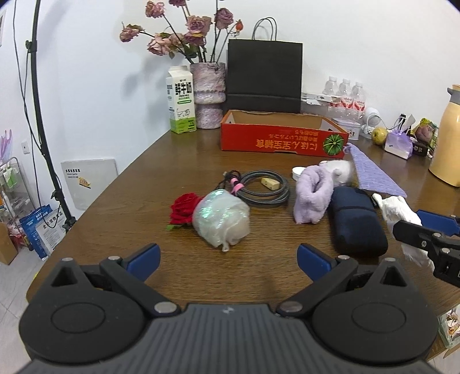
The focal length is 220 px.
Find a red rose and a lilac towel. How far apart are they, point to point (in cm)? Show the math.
Red rose: at (184, 208), depth ≈ 26.8 cm
Lilac towel: at (311, 196), depth ≈ 25.3 cm
Offset in the image plane ≈ 16.0 cm
Depth offset = 26.8 - 25.3 = 1.5 cm
Total distance = sqrt(offset in the image plane^2 + depth offset^2) = sqrt(16.0^2 + 1.5^2) = 16.1 cm
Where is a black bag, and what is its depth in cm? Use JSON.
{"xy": [264, 75], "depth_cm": 62.5}
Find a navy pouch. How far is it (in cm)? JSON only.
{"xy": [356, 221], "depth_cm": 23.7}
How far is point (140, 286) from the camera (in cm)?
6.9
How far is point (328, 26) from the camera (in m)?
0.583
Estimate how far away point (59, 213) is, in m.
1.056
